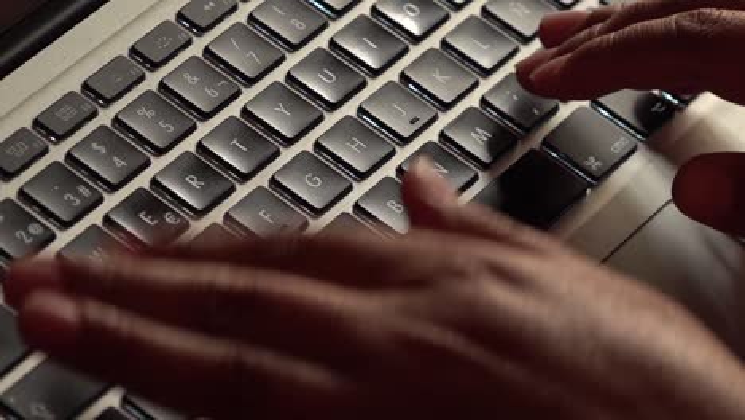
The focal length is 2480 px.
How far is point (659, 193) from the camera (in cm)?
59.5
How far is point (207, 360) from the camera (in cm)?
52.9
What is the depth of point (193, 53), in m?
0.601
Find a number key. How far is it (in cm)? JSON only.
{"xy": [61, 194], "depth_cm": 57.4}
